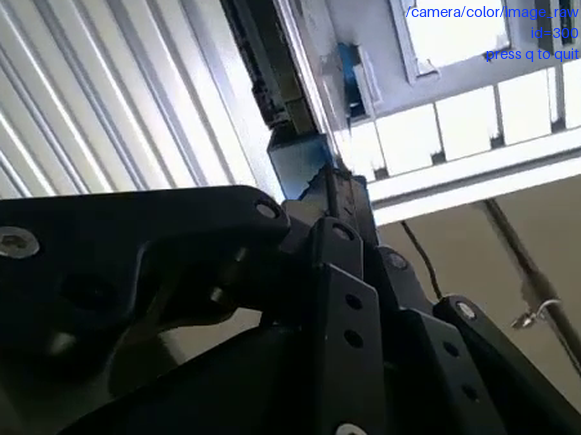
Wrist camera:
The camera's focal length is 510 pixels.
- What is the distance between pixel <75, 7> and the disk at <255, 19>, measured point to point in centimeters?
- It's about 19.9 cm.
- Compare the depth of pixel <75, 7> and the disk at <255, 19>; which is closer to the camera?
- Going with the disk at <255, 19>.
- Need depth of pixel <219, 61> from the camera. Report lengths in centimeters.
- Close to 30.8 cm.
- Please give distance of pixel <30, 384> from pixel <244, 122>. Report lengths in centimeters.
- approx 27.5 cm
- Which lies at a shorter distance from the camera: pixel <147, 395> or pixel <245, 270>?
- Pixel <147, 395>, by the look of it.
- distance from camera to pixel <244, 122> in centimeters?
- Around 32.9 cm.
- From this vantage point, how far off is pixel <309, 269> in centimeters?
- Estimated at 10.3 cm.
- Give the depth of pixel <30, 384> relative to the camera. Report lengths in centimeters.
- 6.7 cm, roughly.
